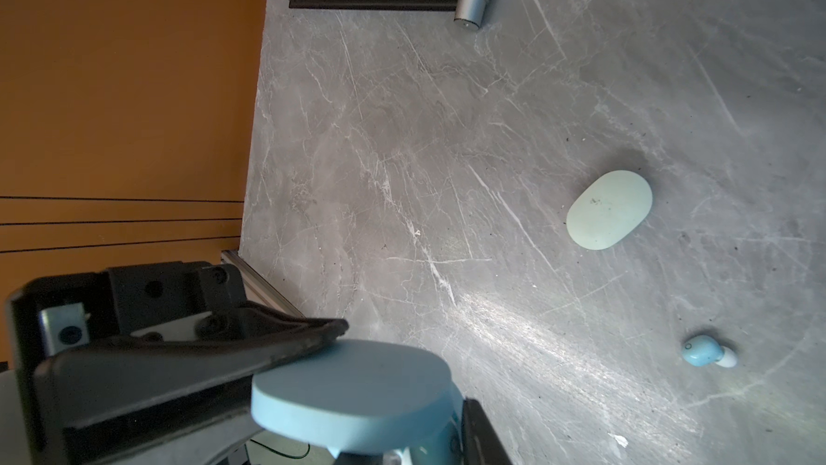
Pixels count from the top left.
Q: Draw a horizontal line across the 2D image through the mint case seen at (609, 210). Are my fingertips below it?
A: yes
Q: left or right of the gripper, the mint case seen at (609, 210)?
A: right
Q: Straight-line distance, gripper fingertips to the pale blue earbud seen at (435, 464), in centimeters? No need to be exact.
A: approximately 2 cm
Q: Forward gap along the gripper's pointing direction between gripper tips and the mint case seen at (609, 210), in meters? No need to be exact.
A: approximately 0.14 m
